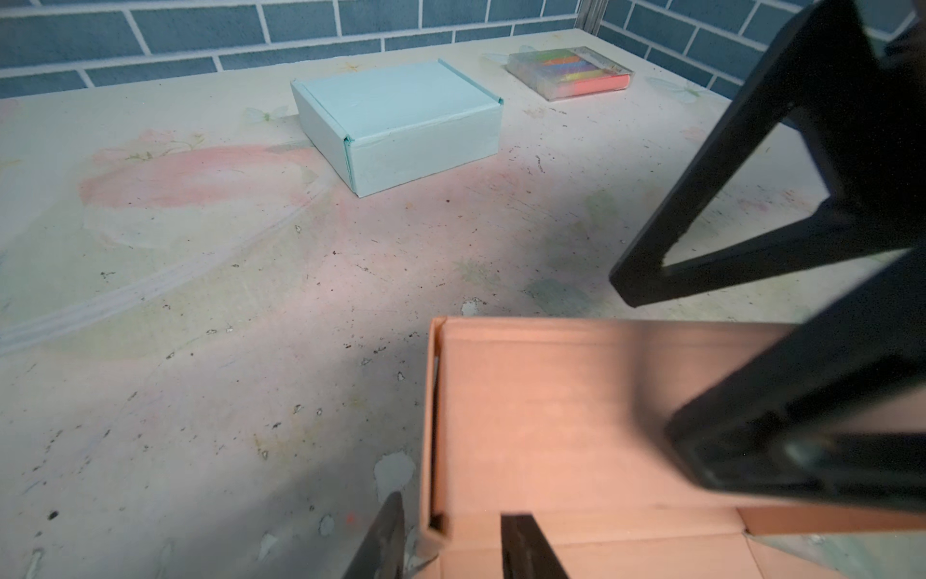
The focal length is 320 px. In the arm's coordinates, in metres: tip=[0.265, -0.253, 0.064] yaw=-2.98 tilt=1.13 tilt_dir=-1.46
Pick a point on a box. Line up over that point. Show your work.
Box: pixel (397, 123)
Where the gripper would land: (447, 504)
Offset right in the image ≈ -0.039 m
Offset up in the image ≈ 0.247 m
Image right, in the arm's axes = (cos(yaw), sin(yaw)) = (cos(-2.98), sin(-2.98)) = (-0.987, -0.161)
Image up, in the arm's axes = (-sin(yaw), cos(yaw)) = (0.161, -0.987)
Move = offset right * image right + offset up * image up = -0.039 * (-0.987, -0.161) + 0.247 * (0.161, -0.987) = (0.078, -0.238) m
Target = tip + move = (0.265, -0.253) + (0.078, -0.238) = (0.343, -0.491) m
Length of the move = sqrt(0.078^2 + (-0.238)^2) = 0.250 m
Lined up to begin with (within 0.02 m)? 0.250 >= 0.02, so no
